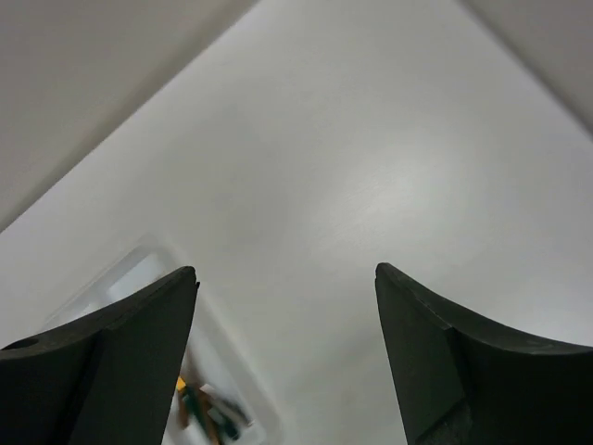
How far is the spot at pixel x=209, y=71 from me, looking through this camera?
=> 46.6 cm.
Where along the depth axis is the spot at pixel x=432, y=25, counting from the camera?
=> 40.0 cm, roughly.
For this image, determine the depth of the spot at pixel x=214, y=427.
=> It's 40.3 cm away.
